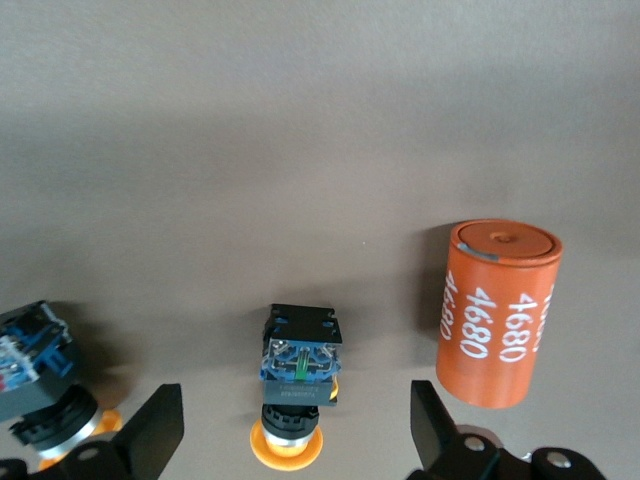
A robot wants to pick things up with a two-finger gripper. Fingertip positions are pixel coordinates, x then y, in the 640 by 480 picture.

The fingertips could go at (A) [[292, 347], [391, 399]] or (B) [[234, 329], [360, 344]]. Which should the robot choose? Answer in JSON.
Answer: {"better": "B", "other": "finger_hits_object"}

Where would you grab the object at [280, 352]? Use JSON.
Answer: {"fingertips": [[239, 344], [354, 347]]}

